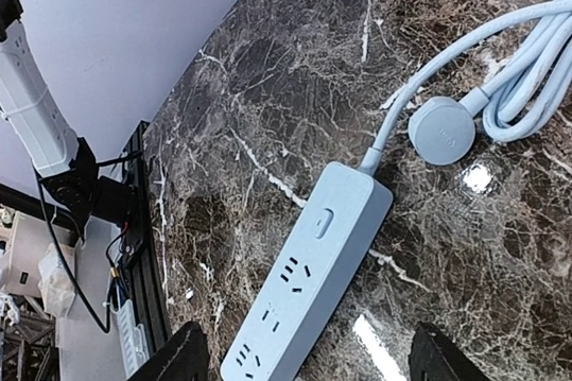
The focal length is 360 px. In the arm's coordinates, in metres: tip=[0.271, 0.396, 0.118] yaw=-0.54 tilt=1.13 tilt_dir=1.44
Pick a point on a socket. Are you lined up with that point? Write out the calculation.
Socket: at (332, 236)
Where the gripper would land if lowered vertically: (446, 338)
Gap right in the image: about -0.051 m
Gap up in the image: about 0.064 m
Image right, in the arm's axes = (cos(yaw), sin(yaw)) = (cos(-0.54), sin(-0.54)) = (0.858, -0.514)
Image up, in the arm's axes = (-sin(yaw), cos(yaw)) = (0.514, 0.858)
Move = gap right * image right + gap up * image up = -0.051 * (0.858, -0.514) + 0.064 * (0.514, 0.858) = (-0.011, 0.081) m
New position = tip + move = (0.271, 0.396) + (-0.011, 0.081) = (0.260, 0.477) m
Distance to move = sqrt((-0.011)^2 + 0.081^2) = 0.082 m
Lined up (within 0.02 m)? 0.082 >= 0.02, so no
